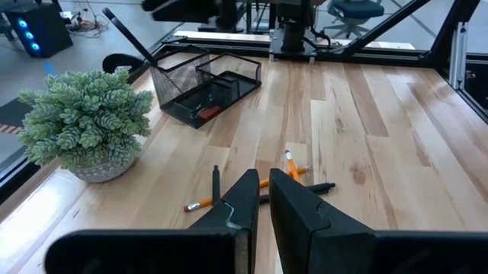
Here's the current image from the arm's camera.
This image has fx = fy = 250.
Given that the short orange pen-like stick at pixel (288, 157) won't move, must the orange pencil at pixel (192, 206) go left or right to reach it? Right
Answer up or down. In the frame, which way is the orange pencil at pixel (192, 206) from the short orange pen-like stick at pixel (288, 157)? Down
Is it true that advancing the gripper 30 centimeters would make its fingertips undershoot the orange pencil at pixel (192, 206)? No
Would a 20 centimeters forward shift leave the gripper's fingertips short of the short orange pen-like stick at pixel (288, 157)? Yes
